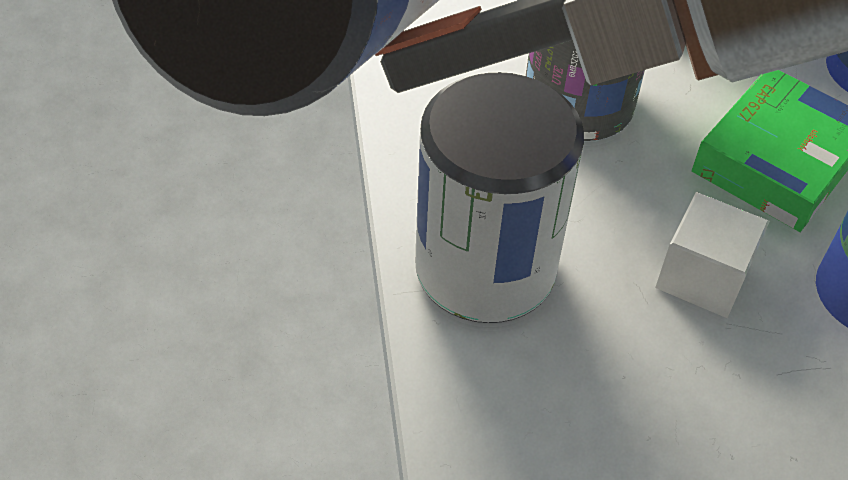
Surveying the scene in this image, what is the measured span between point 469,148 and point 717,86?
248 mm

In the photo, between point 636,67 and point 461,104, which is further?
point 461,104

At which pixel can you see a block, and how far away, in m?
(711, 254), 0.550 m

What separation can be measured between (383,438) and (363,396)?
60 millimetres

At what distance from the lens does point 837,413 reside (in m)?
0.543

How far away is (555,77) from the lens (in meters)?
0.611

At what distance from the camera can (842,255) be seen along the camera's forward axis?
55.5 centimetres

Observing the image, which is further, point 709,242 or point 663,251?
point 663,251

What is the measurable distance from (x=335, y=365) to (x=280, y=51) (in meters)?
1.124

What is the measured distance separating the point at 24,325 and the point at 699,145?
0.987 meters

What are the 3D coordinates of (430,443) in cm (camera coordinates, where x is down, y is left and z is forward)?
(9.6, -0.3, 52.7)

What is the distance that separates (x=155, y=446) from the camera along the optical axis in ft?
4.201

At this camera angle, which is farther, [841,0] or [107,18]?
[107,18]

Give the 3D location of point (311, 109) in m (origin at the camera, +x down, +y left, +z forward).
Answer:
(-0.187, 0.162, 1.611)

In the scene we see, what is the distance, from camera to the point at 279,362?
1353 millimetres

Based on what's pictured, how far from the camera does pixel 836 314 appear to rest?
1.884 feet

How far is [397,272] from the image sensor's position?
0.587 m

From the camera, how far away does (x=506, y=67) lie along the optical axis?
683 mm

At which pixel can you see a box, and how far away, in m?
[778, 148], 0.613 m
